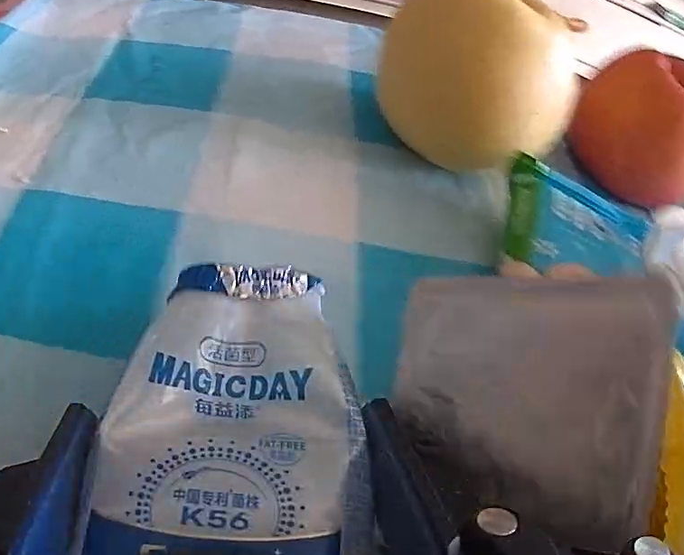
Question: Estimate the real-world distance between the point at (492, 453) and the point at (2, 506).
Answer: 89 mm.

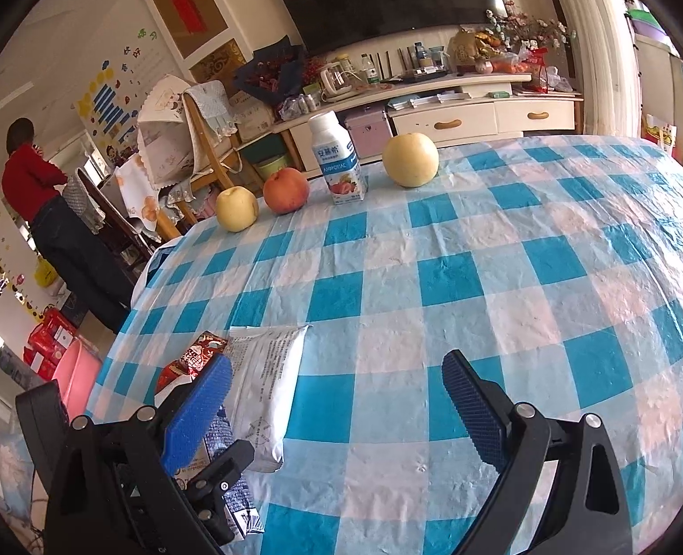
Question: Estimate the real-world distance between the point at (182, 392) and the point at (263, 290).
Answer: 251 mm.

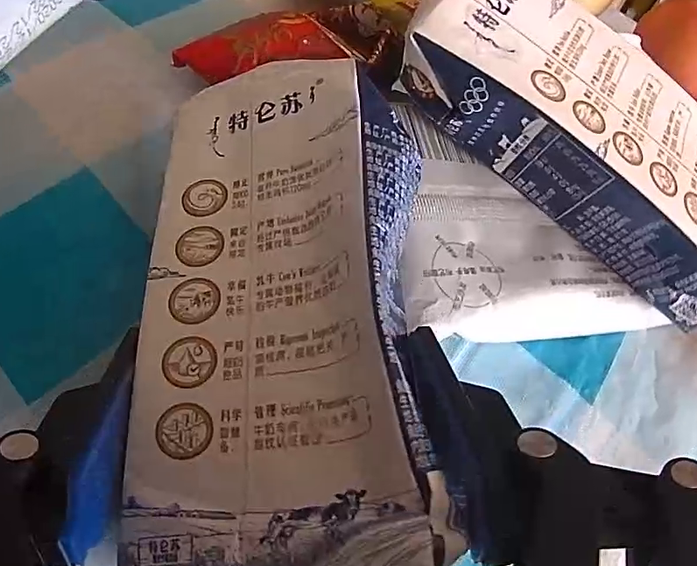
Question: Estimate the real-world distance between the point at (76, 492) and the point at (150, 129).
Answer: 121 mm.

